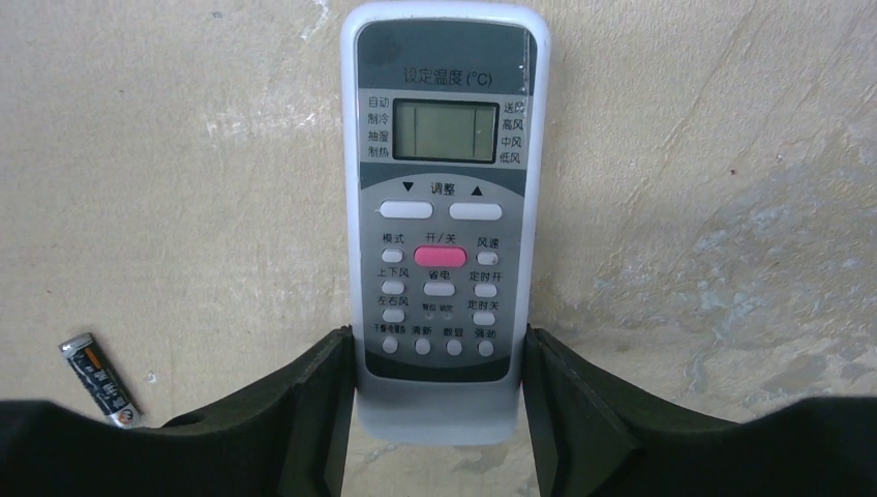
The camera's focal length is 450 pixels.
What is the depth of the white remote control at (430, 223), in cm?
12.5
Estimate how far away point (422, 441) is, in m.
0.144
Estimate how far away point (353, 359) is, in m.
0.134
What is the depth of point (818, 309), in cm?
15.3
